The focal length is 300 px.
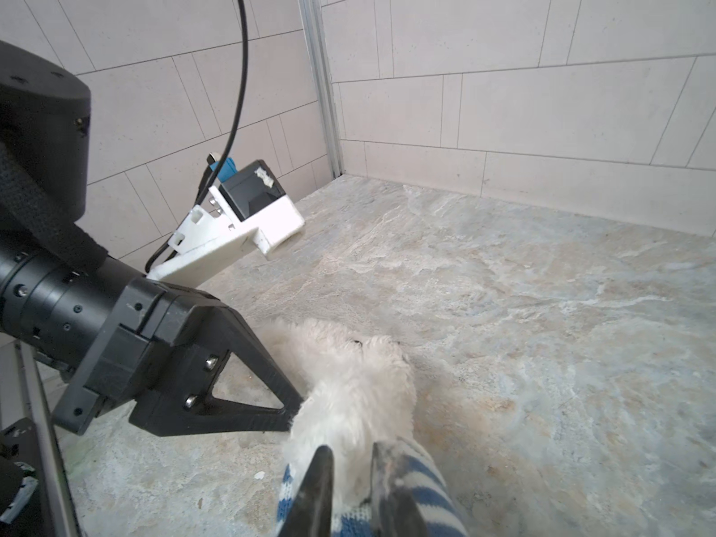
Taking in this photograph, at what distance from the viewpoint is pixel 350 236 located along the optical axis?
57.0cm

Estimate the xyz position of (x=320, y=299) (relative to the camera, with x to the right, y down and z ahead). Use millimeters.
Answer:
(-58, 45, 444)

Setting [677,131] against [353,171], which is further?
[353,171]

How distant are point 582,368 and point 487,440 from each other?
5.02 inches

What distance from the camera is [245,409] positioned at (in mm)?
172

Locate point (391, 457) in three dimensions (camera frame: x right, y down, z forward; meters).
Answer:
(0.009, 0.050, 0.083)

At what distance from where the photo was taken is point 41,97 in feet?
0.379

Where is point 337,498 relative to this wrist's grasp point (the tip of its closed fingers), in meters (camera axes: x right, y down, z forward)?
(-0.002, 0.009, -0.002)

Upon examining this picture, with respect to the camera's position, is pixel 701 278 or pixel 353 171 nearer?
pixel 701 278

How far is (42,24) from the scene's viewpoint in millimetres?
425

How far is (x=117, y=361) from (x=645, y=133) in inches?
25.32

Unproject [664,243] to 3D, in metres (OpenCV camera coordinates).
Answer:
(0.421, -0.031, 0.438)

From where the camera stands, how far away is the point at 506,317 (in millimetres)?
372

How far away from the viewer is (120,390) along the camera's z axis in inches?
4.80

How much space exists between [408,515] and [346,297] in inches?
14.86

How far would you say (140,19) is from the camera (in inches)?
19.75

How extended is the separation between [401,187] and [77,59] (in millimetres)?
583

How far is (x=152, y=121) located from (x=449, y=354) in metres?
0.610

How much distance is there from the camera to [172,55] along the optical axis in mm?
542

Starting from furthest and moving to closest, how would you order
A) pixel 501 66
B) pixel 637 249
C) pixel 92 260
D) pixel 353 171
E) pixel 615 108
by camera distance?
pixel 353 171
pixel 501 66
pixel 615 108
pixel 637 249
pixel 92 260

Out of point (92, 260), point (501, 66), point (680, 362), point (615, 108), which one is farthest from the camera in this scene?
point (501, 66)

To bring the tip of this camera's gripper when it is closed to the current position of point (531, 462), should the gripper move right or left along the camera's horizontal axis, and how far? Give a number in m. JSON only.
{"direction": "right", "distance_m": 0.148}

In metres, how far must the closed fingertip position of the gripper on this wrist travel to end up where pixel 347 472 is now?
0.007

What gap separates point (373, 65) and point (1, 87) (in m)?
0.683

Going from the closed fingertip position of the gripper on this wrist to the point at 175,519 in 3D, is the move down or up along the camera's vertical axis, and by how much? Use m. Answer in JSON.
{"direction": "down", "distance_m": 0.148}

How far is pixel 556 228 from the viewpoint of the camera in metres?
0.501

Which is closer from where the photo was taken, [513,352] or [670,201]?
[513,352]
